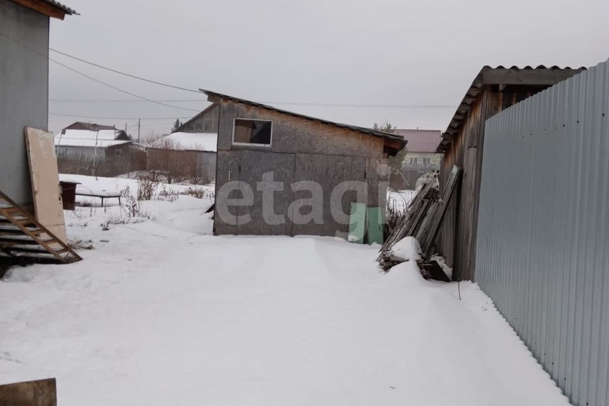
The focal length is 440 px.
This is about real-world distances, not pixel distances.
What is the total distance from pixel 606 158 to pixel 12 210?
24.7ft

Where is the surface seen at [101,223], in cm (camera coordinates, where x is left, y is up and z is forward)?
(543, -55, 1188)

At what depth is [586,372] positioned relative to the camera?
2.68m

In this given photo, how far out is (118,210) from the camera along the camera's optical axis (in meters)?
14.9

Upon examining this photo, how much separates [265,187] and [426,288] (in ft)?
22.1

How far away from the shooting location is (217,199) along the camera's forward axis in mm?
12094

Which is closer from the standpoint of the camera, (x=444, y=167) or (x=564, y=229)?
(x=564, y=229)

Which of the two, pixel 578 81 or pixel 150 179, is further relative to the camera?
pixel 150 179

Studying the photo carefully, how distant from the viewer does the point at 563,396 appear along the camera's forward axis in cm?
294

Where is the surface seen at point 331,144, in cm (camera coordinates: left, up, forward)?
(-73, 159, 1202)

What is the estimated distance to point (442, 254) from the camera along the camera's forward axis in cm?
1044

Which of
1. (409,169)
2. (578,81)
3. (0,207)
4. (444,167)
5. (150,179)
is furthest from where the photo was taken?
(409,169)

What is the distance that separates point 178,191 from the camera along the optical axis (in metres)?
22.7

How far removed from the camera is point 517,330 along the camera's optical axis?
4.09m

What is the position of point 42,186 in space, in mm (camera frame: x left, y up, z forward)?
(4889, 301, 8258)

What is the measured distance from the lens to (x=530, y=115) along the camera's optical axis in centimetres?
413

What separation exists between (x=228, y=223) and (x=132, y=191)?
1118 centimetres

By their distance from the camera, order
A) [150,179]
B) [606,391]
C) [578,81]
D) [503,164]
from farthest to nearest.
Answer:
[150,179] > [503,164] > [578,81] > [606,391]

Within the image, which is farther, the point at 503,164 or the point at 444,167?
the point at 444,167

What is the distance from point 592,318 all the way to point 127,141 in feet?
146

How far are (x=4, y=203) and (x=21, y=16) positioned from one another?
11.1 feet

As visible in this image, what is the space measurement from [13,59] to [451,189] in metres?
7.90

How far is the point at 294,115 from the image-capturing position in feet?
39.1
